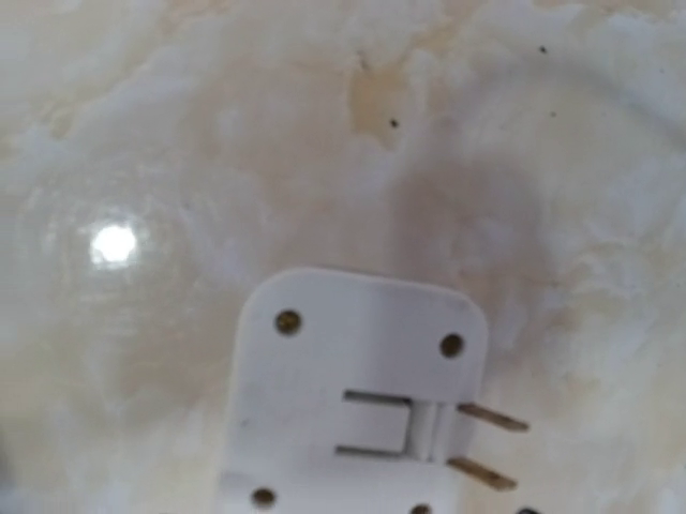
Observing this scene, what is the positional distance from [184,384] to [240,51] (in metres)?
0.082

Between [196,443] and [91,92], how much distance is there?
9.0cm

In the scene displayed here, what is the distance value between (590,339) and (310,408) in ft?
0.254

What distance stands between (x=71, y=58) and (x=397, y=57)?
81 mm

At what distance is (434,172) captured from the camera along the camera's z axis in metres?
0.133

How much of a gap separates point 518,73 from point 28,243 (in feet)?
0.431

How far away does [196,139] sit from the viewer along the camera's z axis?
0.127 m

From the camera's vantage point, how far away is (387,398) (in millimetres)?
123

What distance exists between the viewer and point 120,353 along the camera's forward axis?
0.126 meters

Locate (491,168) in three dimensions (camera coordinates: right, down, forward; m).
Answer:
(0.039, -0.022, 0.135)

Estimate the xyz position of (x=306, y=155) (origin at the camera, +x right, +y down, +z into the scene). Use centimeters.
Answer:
(-0.8, -2.4, 13.0)

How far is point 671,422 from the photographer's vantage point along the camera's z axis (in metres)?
0.142

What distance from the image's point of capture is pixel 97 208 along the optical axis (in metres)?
0.125

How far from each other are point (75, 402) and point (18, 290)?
3.1cm

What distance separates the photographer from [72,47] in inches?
4.84

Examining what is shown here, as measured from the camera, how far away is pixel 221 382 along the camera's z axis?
0.422 feet

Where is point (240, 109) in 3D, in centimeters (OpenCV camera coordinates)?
(-2.3, -3.6, 12.8)

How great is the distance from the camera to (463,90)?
13.3 centimetres
